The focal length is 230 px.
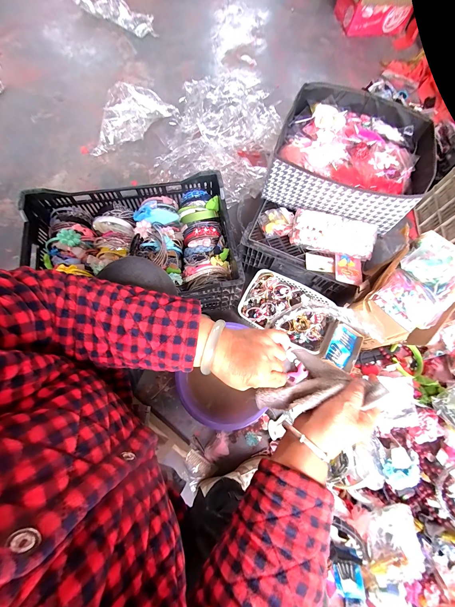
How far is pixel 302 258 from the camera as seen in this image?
0.721m

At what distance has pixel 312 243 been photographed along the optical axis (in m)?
0.676

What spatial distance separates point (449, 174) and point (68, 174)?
1.591 metres

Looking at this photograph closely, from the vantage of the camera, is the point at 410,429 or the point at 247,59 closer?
the point at 410,429

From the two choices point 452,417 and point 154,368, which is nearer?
point 154,368

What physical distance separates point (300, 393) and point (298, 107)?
859 mm

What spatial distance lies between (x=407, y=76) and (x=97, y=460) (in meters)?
2.115

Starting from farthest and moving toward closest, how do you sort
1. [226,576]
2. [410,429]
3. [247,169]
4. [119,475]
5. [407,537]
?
[247,169] → [410,429] → [407,537] → [226,576] → [119,475]

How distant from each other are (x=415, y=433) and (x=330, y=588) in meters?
0.468

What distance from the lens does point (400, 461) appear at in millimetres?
658

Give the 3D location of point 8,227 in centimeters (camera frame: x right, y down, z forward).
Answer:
(-90.2, -31.3, 95.8)

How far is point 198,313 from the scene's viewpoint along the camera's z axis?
0.301 metres

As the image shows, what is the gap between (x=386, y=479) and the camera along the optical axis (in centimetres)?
65.5

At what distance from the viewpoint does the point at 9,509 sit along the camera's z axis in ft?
0.443

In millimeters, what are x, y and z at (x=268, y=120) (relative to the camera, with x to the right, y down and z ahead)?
(181, -808, 1030)

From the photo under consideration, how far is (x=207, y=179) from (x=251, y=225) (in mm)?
214

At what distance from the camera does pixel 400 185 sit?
0.616 meters

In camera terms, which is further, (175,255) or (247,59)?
(247,59)

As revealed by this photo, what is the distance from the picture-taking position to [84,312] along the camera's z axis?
0.274m

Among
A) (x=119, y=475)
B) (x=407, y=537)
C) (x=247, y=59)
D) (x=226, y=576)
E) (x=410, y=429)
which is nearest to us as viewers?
(x=119, y=475)

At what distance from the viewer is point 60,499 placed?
0.516 feet

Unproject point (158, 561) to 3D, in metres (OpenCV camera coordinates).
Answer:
(-0.059, 0.220, 0.199)

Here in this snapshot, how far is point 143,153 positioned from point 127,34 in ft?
2.910
